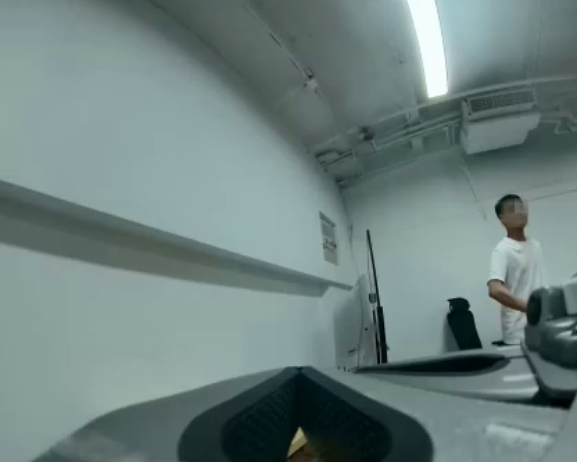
pixel (318, 126) distance from viewpoint: 2.24 m
lens-to-pixel (106, 279) distance: 0.67 m
pixel (414, 178) vs pixel (462, 115) farther: pixel (414, 178)
pixel (332, 307) depth from viewpoint: 1.97 m
depth to pixel (462, 282): 1.77 m
